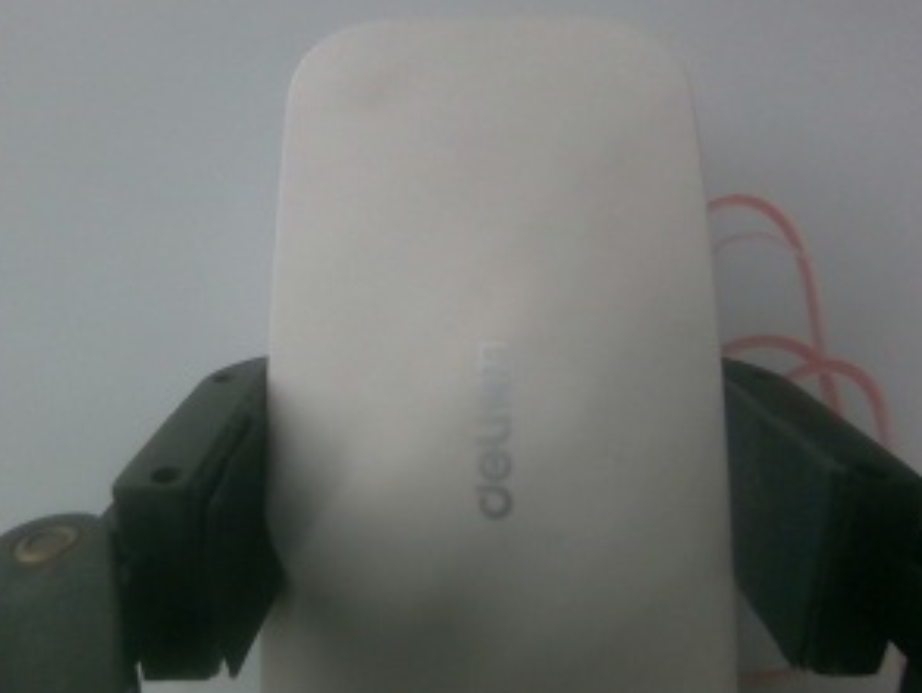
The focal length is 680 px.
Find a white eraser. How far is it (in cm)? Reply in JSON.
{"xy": [500, 500], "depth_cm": 8.7}
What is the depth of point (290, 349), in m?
0.091
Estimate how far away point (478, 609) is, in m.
0.086
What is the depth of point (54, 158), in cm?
13.3
